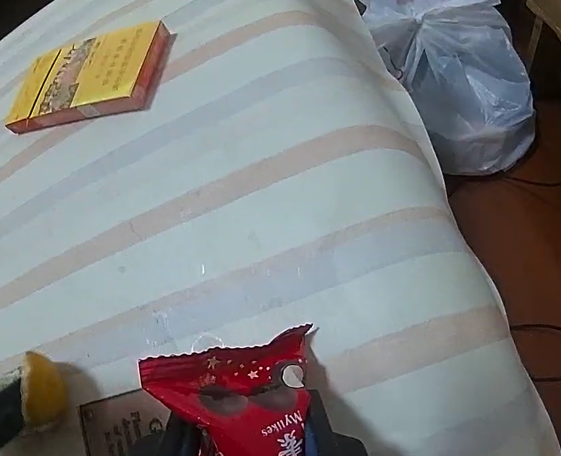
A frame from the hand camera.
Question: What's the range from the camera to the spot at pixel x=119, y=118? Answer in millimetres. Return JSON.
Answer: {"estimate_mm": 196}

Question: Point to a red snack wrapper. Return JSON.
Answer: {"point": [251, 425]}

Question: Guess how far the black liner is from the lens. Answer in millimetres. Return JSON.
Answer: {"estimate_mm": null}

